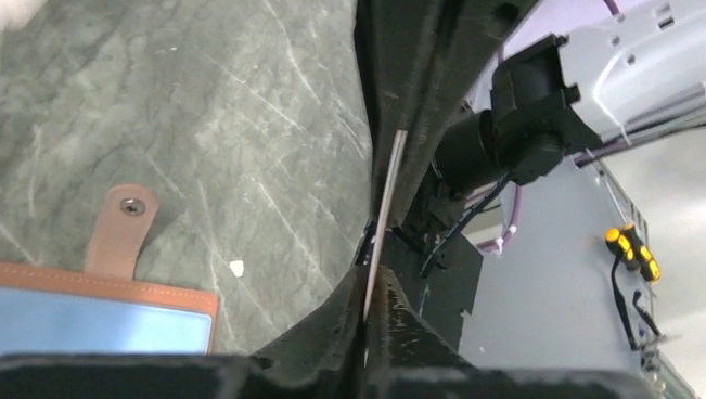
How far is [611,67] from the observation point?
0.291m

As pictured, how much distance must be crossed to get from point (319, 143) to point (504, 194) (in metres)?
0.249

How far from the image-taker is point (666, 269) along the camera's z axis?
1.130 m

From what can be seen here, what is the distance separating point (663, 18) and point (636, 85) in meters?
0.040

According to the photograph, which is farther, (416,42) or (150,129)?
(150,129)

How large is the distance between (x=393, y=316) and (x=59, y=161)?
211 mm

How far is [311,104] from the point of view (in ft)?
1.194

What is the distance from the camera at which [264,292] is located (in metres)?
0.286

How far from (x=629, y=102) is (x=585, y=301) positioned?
13.79 inches

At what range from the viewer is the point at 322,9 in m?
0.408

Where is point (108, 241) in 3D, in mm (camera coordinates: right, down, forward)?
(-118, 20, 235)

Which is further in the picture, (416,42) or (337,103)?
(337,103)

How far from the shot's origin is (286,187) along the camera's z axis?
0.323 meters

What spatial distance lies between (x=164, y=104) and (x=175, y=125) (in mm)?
13

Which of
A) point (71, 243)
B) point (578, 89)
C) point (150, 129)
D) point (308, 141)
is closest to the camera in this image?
point (71, 243)

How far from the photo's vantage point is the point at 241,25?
343mm

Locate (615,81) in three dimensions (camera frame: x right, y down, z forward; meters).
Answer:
(0.169, -0.076, 0.291)

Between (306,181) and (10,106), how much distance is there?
0.547ft

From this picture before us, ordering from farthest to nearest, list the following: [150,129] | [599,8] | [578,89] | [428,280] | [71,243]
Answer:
[599,8]
[428,280]
[578,89]
[150,129]
[71,243]

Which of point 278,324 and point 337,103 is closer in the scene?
point 278,324

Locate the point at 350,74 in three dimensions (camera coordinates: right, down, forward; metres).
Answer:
(-0.001, -0.106, 0.405)

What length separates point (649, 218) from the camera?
0.998 m

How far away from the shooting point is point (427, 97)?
0.459 ft
